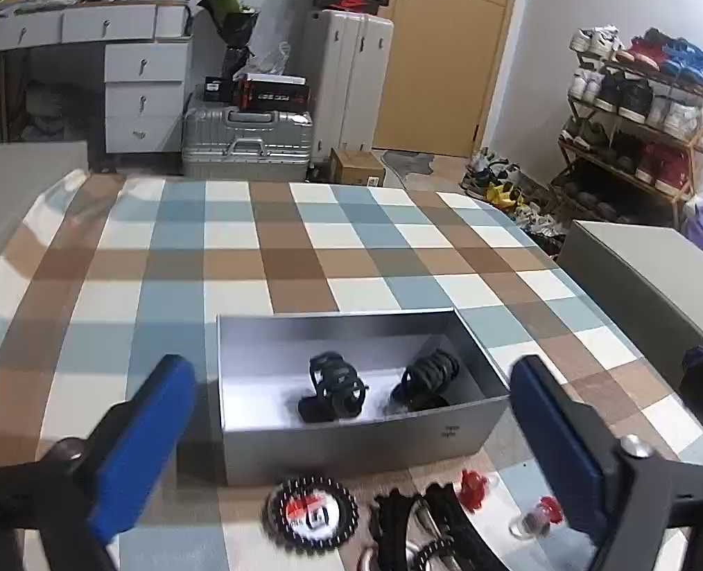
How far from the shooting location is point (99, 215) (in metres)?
0.462

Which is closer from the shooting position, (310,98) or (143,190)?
(143,190)

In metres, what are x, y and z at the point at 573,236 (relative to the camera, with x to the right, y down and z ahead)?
(0.353, -0.071, 0.610)

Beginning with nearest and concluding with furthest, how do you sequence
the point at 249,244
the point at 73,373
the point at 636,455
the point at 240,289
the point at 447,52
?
the point at 636,455
the point at 73,373
the point at 240,289
the point at 249,244
the point at 447,52

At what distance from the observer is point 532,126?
215.2 cm

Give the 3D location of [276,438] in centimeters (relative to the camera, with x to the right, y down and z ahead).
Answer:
(-4.0, 8.3, 21.8)

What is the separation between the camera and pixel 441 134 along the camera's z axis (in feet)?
7.999

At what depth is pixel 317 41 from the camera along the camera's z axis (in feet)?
5.215

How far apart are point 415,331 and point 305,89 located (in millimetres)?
1314

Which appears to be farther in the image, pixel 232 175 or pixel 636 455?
pixel 232 175

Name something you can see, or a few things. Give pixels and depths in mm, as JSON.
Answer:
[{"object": "grey open box", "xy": [350, 438], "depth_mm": 234}]

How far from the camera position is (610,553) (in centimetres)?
4.7

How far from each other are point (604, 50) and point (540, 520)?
1.755 m

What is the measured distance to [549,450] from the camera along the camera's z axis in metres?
0.085

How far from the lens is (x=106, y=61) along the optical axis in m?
1.277

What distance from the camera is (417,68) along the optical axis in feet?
7.047

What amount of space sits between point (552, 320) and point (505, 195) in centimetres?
146.2

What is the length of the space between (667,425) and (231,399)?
40.8cm
